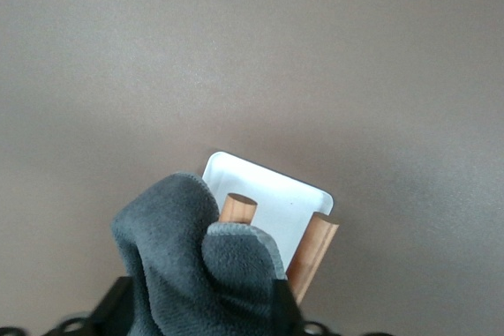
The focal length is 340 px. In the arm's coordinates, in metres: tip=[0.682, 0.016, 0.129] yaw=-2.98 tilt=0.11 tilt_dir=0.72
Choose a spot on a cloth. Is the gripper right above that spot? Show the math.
Cloth: at (195, 262)
Going straight down, the gripper lands at: (202, 305)
Gap right in the image ≈ -0.003 m
Gap up in the image ≈ 0.021 m
Image right, in the arm's axes = (cos(yaw), sin(yaw)) = (cos(-2.98), sin(-2.98)) = (-0.987, -0.161)
Image up, in the arm's axes = (-sin(yaw), cos(yaw)) = (0.161, -0.987)
Move = gap right × image right + gap up × image up = -0.003 × (-0.987, -0.161) + 0.021 × (0.161, -0.987) = (0.006, -0.020) m
New position = tip + move = (0.682, 0.016) + (0.006, -0.020) = (0.688, -0.004) m
Distance to move = √(0.006² + (-0.020)²) = 0.021 m
Lined up (within 0.02 m)? 0.021 ≥ 0.02, so no
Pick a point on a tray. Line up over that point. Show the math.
Tray: at (279, 199)
Going straight down, the gripper lands at: (202, 305)
Gap right in the image ≈ 0.044 m
Gap up in the image ≈ 0.025 m
Image right, in the arm's axes = (cos(yaw), sin(yaw)) = (cos(-2.98), sin(-2.98)) = (-0.987, -0.161)
Image up, in the arm's axes = (-sin(yaw), cos(yaw)) = (0.161, -0.987)
Move = gap right × image right + gap up × image up = 0.044 × (-0.987, -0.161) + 0.025 × (0.161, -0.987) = (-0.039, -0.032) m
New position = tip + move = (0.682, 0.016) + (-0.039, -0.032) = (0.643, -0.016) m
Distance to move = √((-0.039)² + (-0.032)²) = 0.050 m
Lined up already (within 0.02 m)? 0.050 ≥ 0.02, so no
